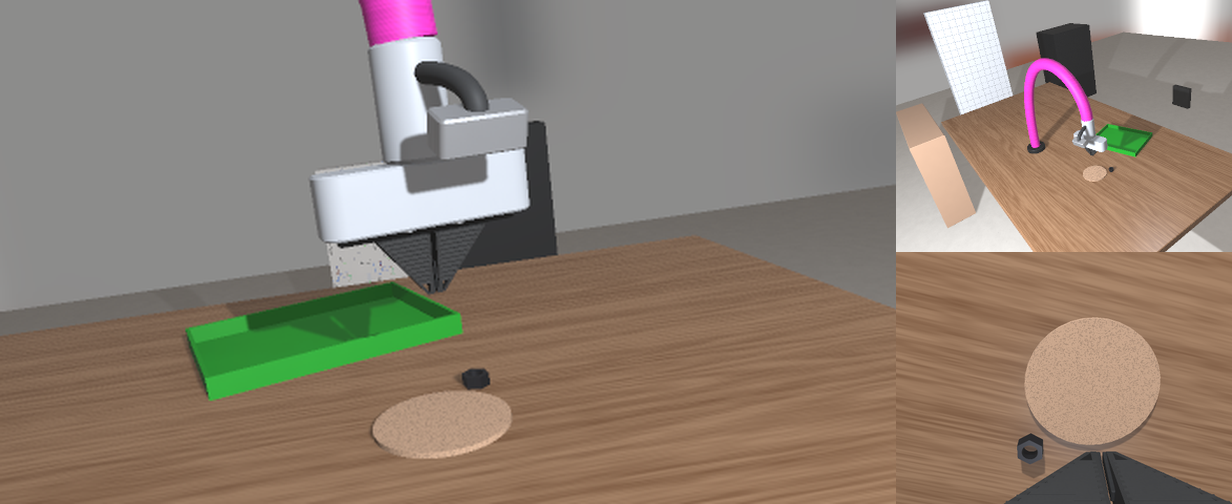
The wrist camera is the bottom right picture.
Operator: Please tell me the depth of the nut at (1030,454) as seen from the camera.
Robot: Approx. 0.222 m.
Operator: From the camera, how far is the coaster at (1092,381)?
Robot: Approx. 0.201 m.
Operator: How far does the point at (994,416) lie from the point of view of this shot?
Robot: Approx. 0.215 m.
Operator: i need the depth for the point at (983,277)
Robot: Approx. 0.180 m.
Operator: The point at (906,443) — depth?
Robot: Approx. 0.223 m.
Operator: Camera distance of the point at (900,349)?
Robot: Approx. 0.197 m.
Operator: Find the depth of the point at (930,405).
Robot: Approx. 0.212 m.
